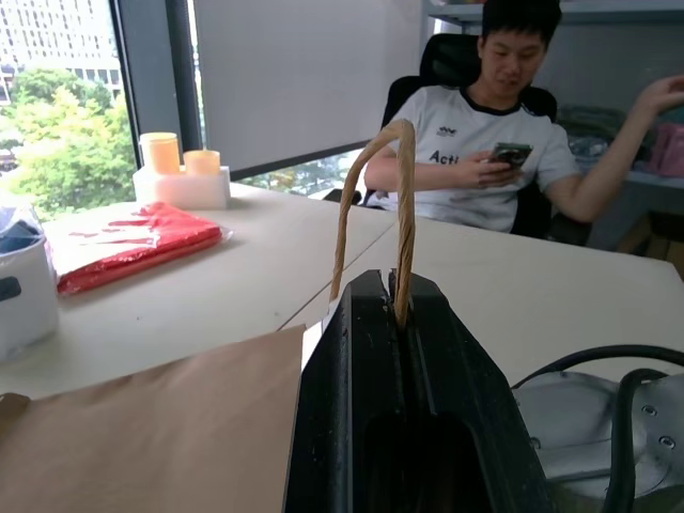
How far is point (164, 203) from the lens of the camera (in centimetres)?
64.6

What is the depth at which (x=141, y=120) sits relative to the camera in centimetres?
102.0

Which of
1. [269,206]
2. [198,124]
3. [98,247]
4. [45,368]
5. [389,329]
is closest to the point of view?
[389,329]

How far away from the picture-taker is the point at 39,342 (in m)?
0.362

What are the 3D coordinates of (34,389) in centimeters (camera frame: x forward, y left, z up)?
(31.2, 23.0, -9.8)

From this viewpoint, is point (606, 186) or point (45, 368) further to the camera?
point (606, 186)

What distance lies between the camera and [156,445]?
26.9 cm

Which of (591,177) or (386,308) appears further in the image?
(591,177)

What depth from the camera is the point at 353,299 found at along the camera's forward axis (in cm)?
7.5

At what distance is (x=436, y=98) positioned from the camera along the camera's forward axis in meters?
1.069

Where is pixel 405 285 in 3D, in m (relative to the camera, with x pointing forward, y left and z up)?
(0.074, -0.011, -0.005)

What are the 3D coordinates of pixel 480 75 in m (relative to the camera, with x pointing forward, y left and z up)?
(1.036, -0.339, 0.452)

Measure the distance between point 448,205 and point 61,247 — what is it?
0.799m

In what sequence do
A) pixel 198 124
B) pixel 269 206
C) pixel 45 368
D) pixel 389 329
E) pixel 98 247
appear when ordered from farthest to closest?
1. pixel 198 124
2. pixel 269 206
3. pixel 98 247
4. pixel 45 368
5. pixel 389 329

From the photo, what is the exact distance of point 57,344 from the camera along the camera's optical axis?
0.363 metres

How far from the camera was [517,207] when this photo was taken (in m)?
1.065

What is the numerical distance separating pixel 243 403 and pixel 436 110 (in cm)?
94.8

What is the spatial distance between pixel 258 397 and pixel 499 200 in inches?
34.05

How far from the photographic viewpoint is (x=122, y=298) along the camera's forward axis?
1.437 feet

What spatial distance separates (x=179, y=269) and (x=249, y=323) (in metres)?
0.151

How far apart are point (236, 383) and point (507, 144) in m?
0.783

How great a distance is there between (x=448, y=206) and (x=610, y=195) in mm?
341
